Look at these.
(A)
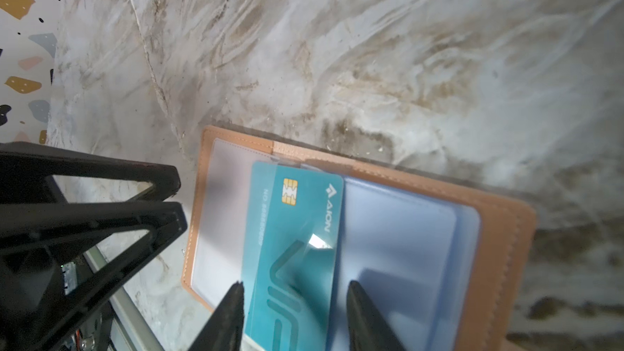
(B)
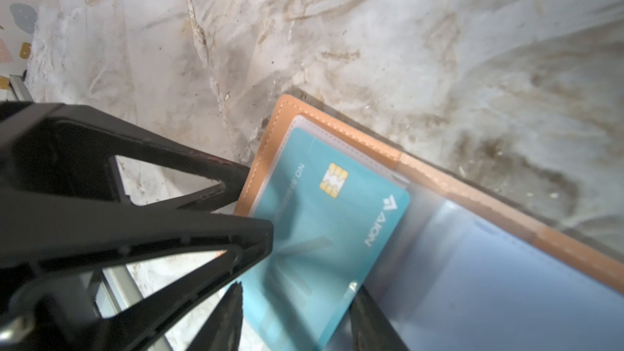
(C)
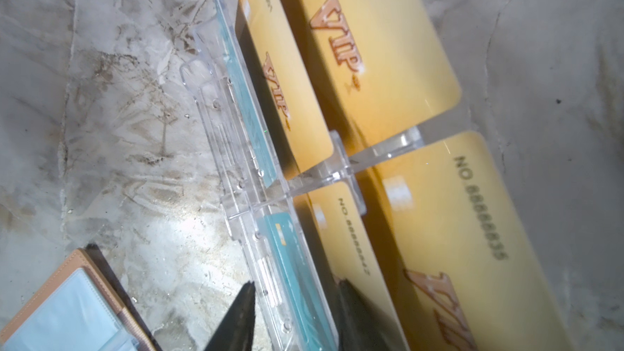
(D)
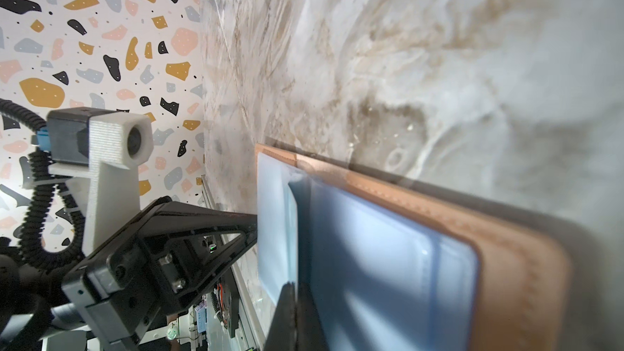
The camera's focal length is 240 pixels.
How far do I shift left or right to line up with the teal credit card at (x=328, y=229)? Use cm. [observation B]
1.4 right
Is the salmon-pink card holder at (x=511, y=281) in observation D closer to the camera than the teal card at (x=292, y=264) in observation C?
Yes.
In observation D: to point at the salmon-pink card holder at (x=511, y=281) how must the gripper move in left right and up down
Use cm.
4.4 right, 4.6 up
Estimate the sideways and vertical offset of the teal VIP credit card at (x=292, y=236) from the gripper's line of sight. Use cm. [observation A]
0.1 left, 0.8 up
